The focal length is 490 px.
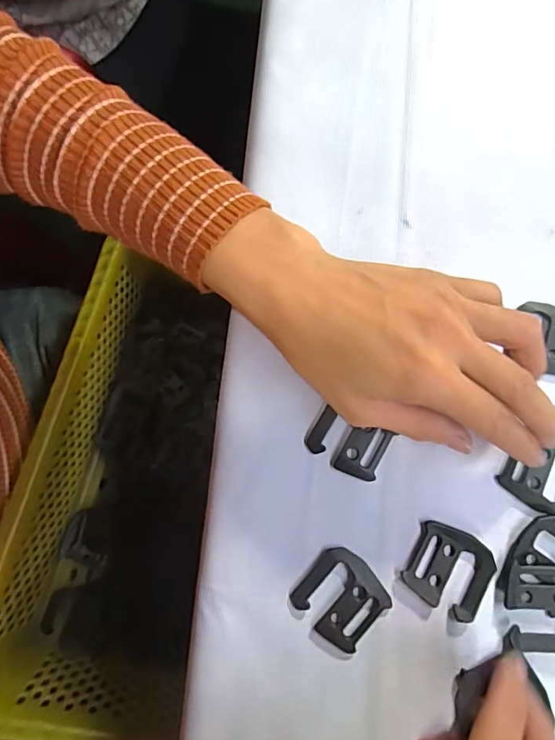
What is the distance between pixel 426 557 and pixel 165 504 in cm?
24.5

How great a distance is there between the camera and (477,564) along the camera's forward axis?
0.25 metres

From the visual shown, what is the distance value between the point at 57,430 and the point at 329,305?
25.4 centimetres

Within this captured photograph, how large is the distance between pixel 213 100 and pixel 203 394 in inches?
12.10

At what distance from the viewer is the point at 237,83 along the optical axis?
47.8cm

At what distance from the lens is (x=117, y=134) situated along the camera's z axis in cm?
22.9

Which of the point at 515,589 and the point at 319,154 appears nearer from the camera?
the point at 515,589

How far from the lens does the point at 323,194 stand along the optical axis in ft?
0.90

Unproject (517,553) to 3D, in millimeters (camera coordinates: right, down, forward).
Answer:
(117, 87, 243)

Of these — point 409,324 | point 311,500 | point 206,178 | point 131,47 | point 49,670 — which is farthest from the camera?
point 131,47

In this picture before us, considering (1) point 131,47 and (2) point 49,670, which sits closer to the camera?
(2) point 49,670

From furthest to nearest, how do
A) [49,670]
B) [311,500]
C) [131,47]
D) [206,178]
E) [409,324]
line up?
[131,47]
[49,670]
[311,500]
[206,178]
[409,324]

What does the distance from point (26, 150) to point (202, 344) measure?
228 millimetres

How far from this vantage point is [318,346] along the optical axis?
208 millimetres

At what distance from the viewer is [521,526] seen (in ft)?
0.81

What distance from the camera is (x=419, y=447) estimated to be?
0.829 ft

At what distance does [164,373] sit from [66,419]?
3.42 inches

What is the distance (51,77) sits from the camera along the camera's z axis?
0.23 meters

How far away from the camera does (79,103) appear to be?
0.23 metres

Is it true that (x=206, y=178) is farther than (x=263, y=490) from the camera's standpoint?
No

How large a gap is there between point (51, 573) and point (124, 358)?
0.586 ft

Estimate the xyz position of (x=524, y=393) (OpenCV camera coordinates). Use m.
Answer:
(0.106, 0.009, 0.205)

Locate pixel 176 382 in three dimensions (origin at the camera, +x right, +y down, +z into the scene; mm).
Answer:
(-86, 7, 440)
